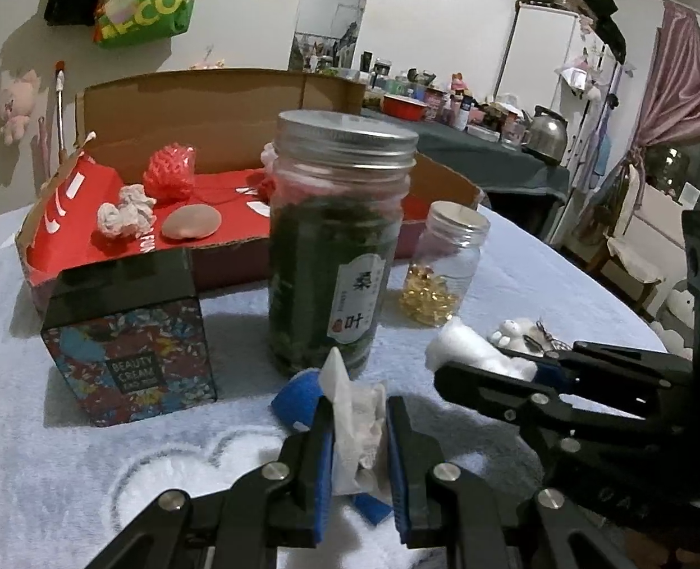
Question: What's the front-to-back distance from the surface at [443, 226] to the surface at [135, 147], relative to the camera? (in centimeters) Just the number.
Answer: 13.6

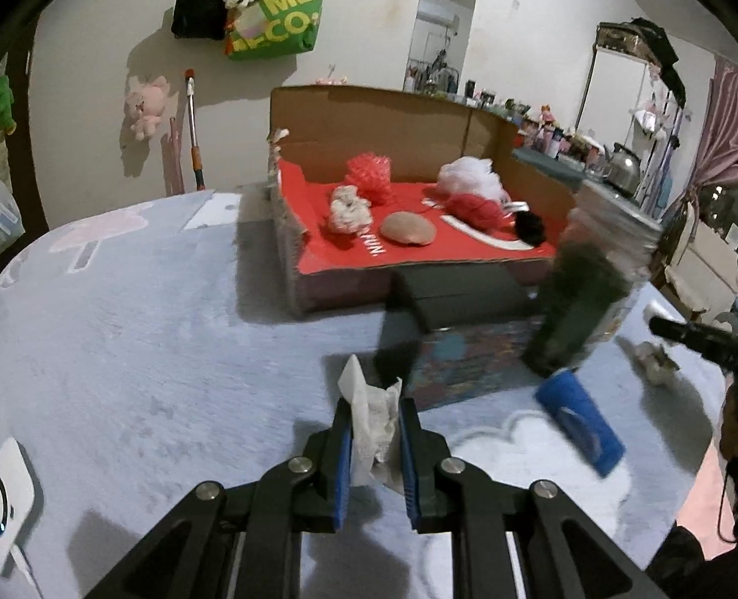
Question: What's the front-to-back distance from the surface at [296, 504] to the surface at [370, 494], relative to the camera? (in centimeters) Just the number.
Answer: 5.2

